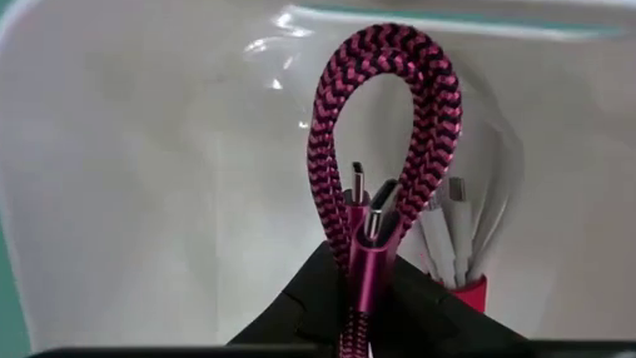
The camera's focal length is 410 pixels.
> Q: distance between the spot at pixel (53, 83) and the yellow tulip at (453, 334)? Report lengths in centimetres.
I can't find the yellow tulip in this picture.
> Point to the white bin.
(148, 185)
